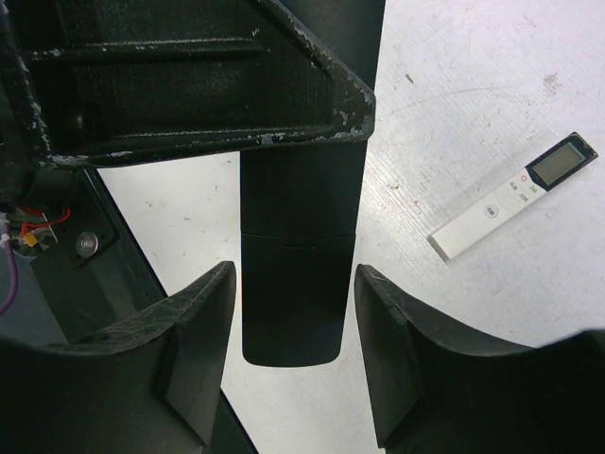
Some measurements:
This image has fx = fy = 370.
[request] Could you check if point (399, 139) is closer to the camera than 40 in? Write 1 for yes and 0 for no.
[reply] 1
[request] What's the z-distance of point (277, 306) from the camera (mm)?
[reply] That's 131 mm.
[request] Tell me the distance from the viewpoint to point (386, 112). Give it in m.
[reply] Approximately 0.379 m.
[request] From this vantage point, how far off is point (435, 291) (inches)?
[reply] About 13.7 in.
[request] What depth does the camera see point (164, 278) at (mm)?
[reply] Close to 415 mm.
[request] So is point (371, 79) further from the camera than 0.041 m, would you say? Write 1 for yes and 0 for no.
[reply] 1
